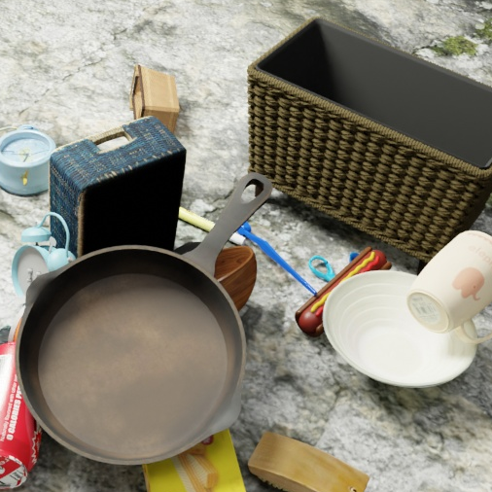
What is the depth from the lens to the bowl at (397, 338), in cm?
103.2
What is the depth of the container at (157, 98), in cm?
131.6
